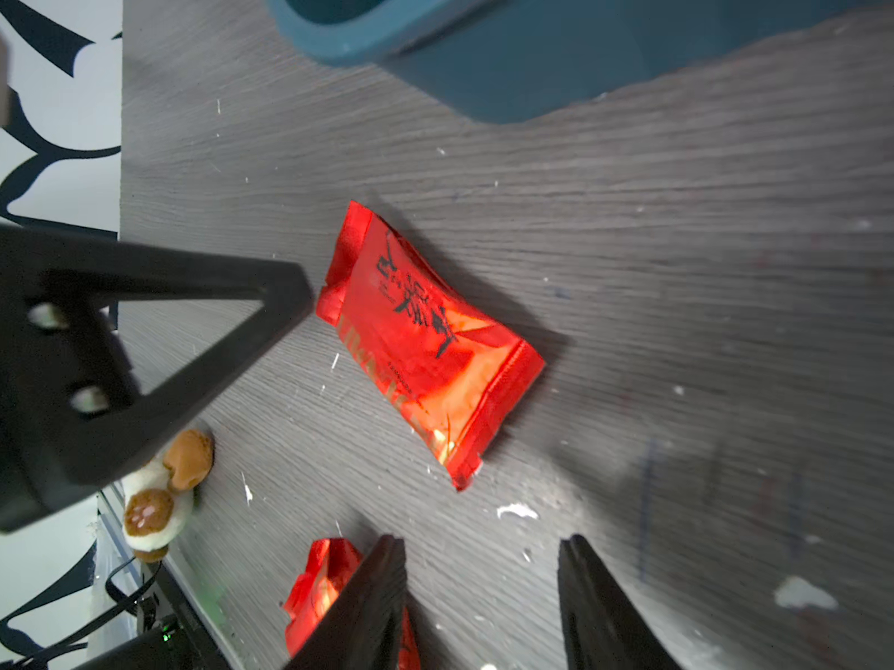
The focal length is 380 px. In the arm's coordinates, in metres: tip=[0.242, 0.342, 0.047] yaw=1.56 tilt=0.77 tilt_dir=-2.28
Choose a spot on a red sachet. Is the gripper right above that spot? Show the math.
Red sachet: pixel (446, 361)
Where the gripper would land: (552, 507)
Gap right in the picture ≈ -0.029 m
Gap up in the picture ≈ 0.043 m
Picture right, in the arm's axes = (cos(yaw), sin(yaw)) = (cos(1.56), sin(1.56)) = (0.011, 1.000)
Picture up, in the arm's axes = (-sin(yaw), cos(yaw)) = (-1.000, 0.011)
Move = gap right · picture right + gap up · picture up = -0.029 · (0.011, 1.000) + 0.043 · (-1.000, 0.011) = (-0.043, -0.029) m
Goal = tip + move = (0.242, 0.342) + (-0.043, -0.029) = (0.199, 0.313) m
Distance to move = √((-0.043)² + (-0.029)²) = 0.052 m
Lined up (within 0.02 m)? 0.052 ≥ 0.02, so no
